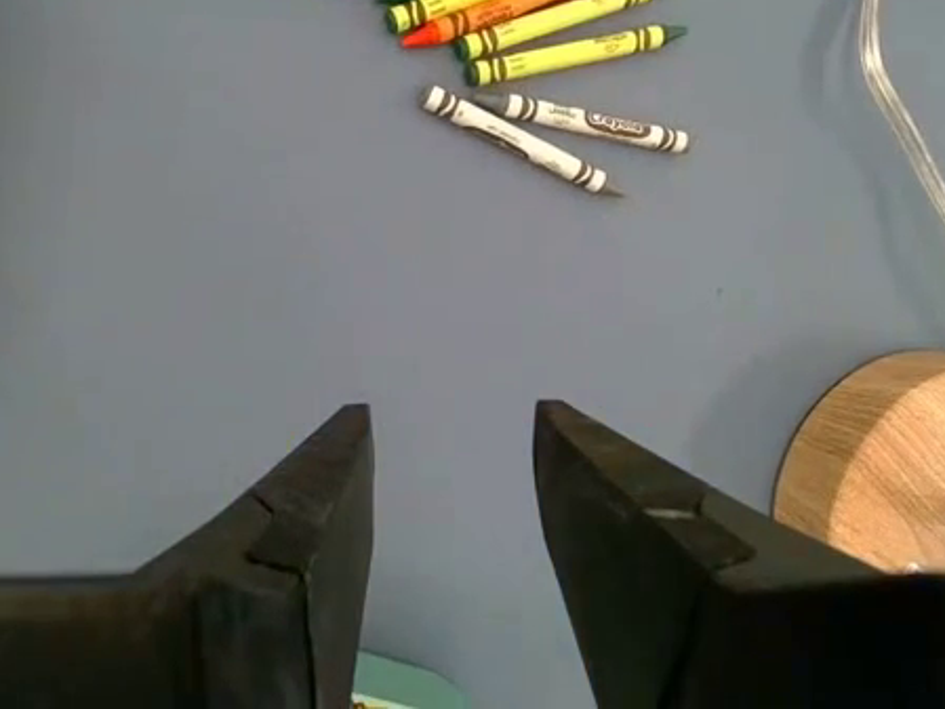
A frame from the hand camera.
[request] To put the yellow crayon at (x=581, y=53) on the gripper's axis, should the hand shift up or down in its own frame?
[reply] Up.
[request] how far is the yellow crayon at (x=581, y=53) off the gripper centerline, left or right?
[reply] 6.2cm right.
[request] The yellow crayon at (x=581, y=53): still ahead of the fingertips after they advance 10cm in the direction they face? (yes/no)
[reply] Yes.
